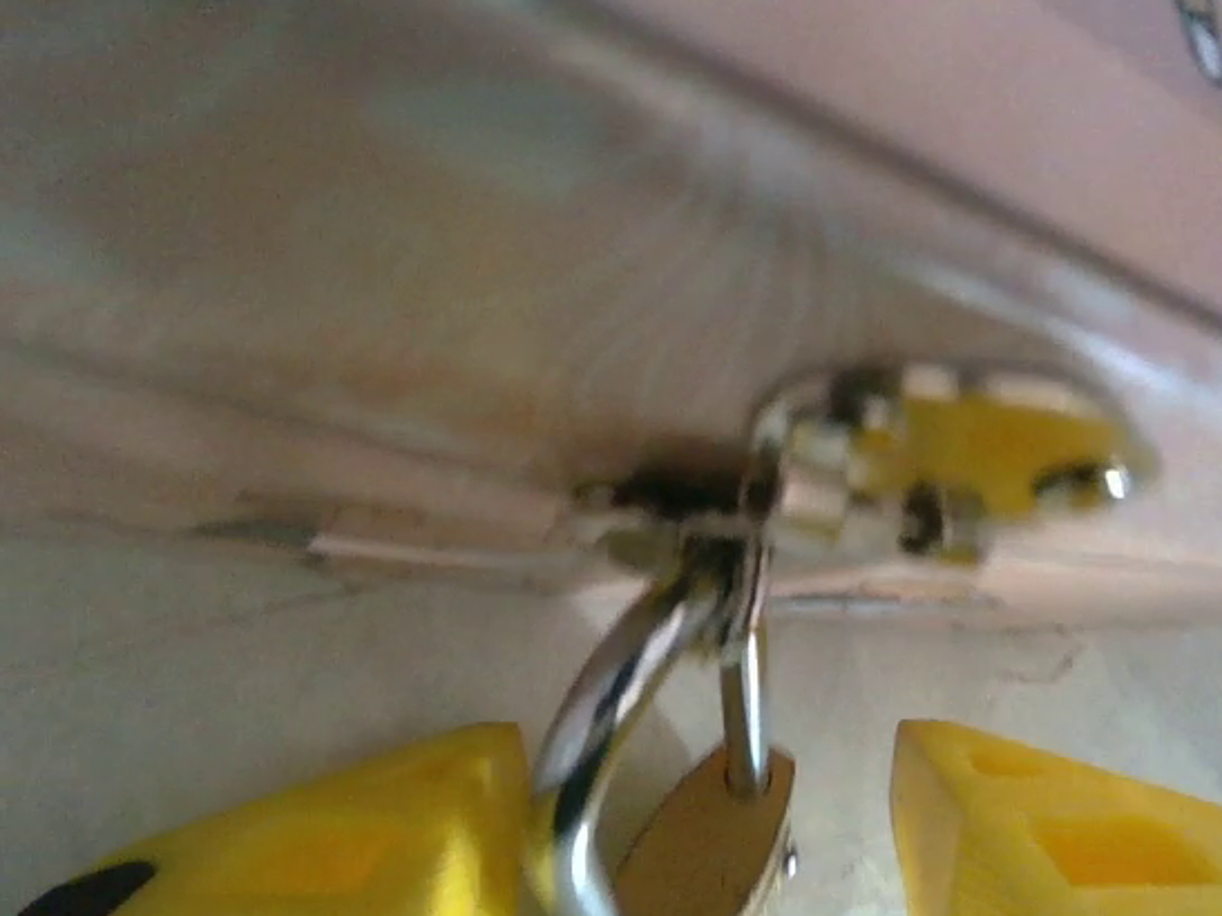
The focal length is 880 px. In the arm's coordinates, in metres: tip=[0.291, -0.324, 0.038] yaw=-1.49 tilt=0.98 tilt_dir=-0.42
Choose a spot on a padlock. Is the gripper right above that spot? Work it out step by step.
Padlock: at (707, 872)
Going straight down, the gripper lands at: (709, 770)
Error right in the image ≈ -0.005 m
Error up in the image ≈ -0.010 m
Image right, in the arm's axes = (cos(yaw), sin(yaw)) = (cos(-1.49), sin(-1.49)) = (0.081, -0.997)
Image up, in the arm's axes = (-sin(yaw), cos(yaw)) = (0.997, 0.081)
Move = error right * image right + error up * image up = -0.005 * (0.081, -0.997) + (-0.010) * (0.997, 0.081) = (-0.010, 0.004) m
New position = tip + move = (0.291, -0.324) + (-0.010, 0.004) = (0.281, -0.320) m
Length of the move = sqrt((-0.010)^2 + 0.004^2) = 0.011 m
Lined up (within 0.02 m)? 0.011 < 0.02, so yes
